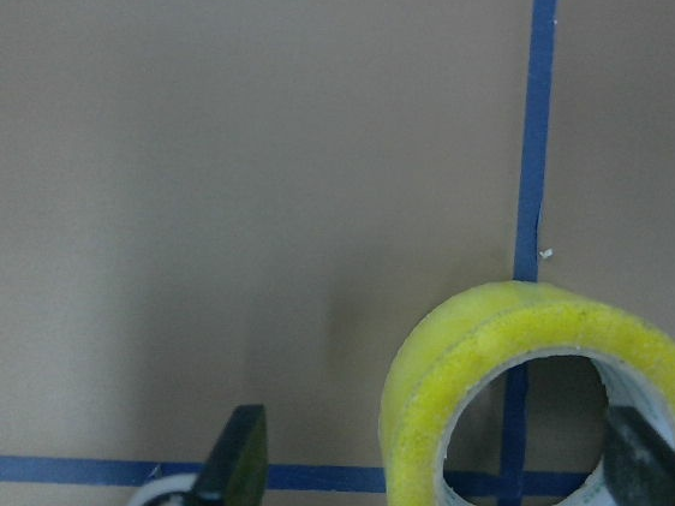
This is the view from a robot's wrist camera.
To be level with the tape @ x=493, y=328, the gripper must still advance 2.1 cm.
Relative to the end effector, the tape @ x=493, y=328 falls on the right.
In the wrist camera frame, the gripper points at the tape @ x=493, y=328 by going up.
